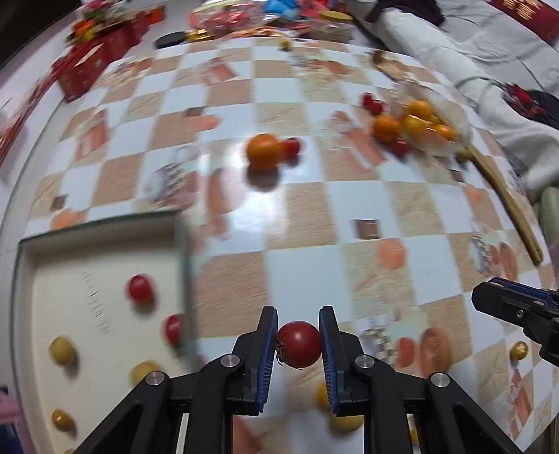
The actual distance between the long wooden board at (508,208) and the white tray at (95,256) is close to 502 millimetres.
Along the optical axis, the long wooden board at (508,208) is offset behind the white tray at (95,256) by 57 millimetres.
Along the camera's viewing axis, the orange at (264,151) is 213 millimetres out.
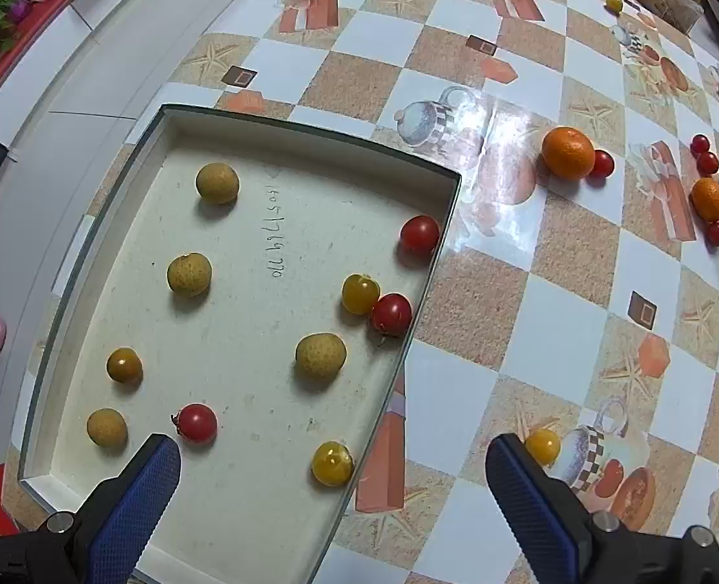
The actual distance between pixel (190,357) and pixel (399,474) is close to 142 millimetres.
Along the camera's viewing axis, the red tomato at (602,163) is 235 millimetres out.
